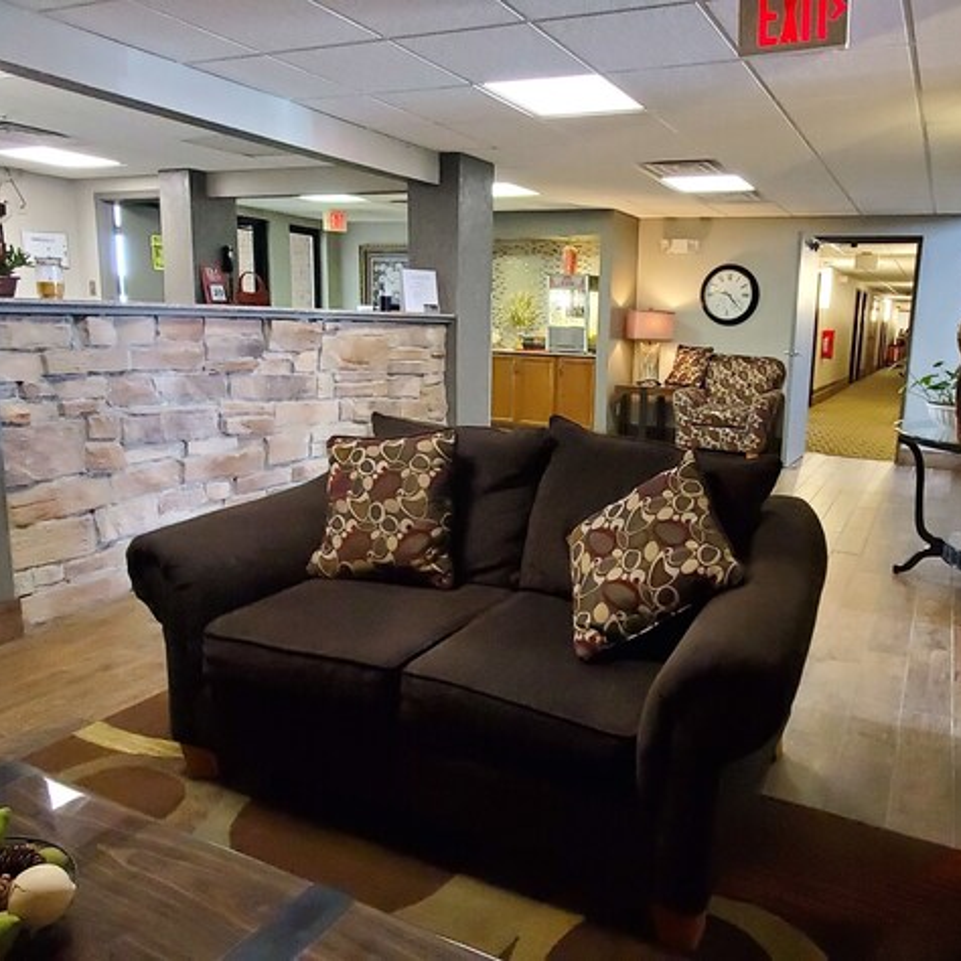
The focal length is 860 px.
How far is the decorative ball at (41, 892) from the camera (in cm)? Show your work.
Edges: (8, 896), (75, 896)
True size ≈ 8.3 cm
Size in pixels = 75 − 8 = 67 px
Depth = focal length × true size / size in pixels = 860 × 8.3 / 67 = 106.5 cm
